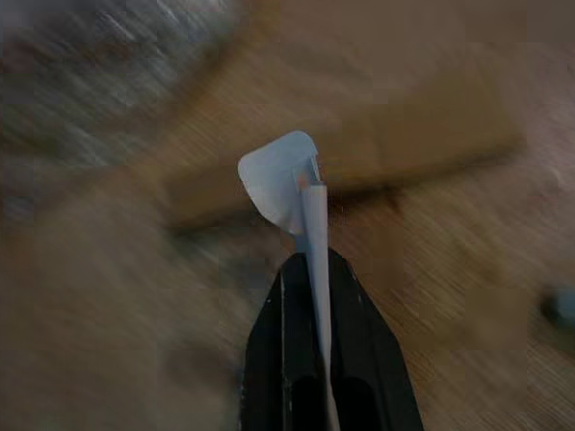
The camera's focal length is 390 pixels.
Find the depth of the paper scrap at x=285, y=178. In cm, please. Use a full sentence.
The paper scrap at x=285, y=178 has a depth from the camera of 14.0 cm.
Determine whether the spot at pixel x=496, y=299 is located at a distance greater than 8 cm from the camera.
Yes
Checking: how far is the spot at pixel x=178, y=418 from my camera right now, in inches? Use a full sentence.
In camera coordinates, the spot at pixel x=178, y=418 has a depth of 5.5 in.
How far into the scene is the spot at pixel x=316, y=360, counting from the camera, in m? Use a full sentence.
The camera sees the spot at pixel x=316, y=360 at a depth of 0.071 m.
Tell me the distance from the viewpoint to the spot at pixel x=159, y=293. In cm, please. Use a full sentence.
In this image, the depth of the spot at pixel x=159, y=293 is roughly 16.2 cm.
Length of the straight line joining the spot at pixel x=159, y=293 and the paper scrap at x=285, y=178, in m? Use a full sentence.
A string stretched from the spot at pixel x=159, y=293 to the paper scrap at x=285, y=178 would measure 0.072 m.
